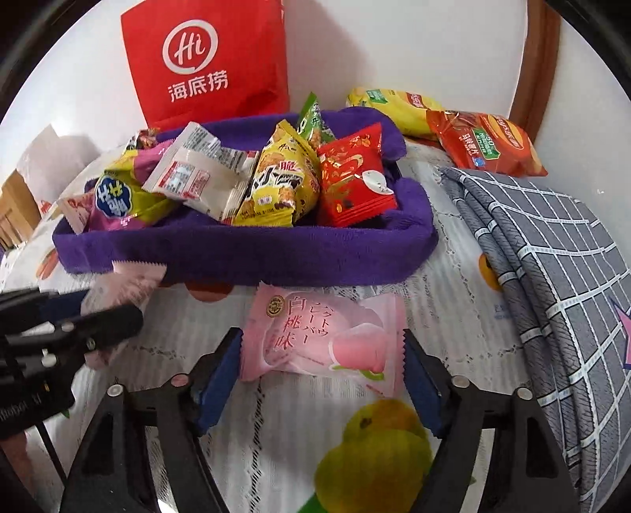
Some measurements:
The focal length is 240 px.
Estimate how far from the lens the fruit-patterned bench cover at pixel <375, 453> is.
3.2 inches.
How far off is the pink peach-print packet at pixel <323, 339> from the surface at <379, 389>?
1.4 inches.
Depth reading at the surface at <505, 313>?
4.9 inches.
